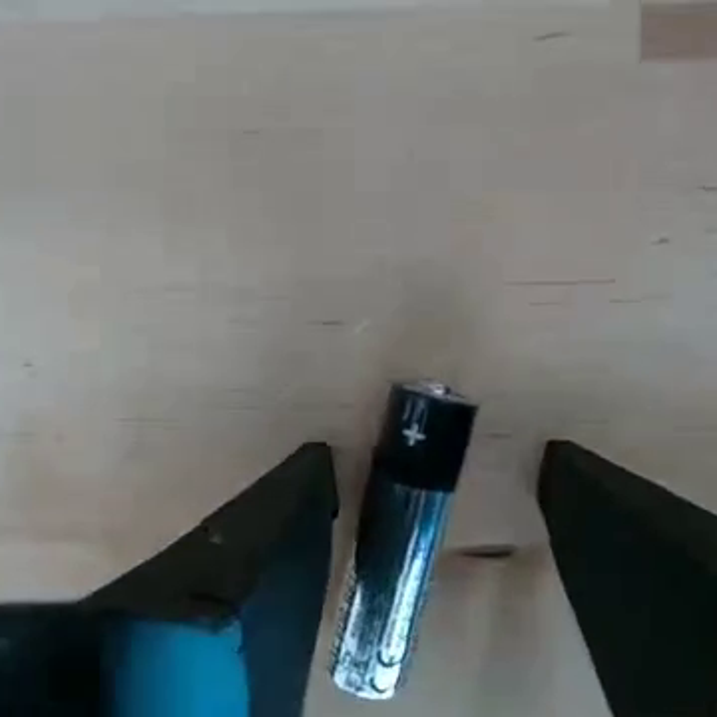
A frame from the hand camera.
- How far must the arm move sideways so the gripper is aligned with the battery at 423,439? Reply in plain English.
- Should be 0.004 m left.
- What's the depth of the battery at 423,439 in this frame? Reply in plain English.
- It's 0.101 m away.
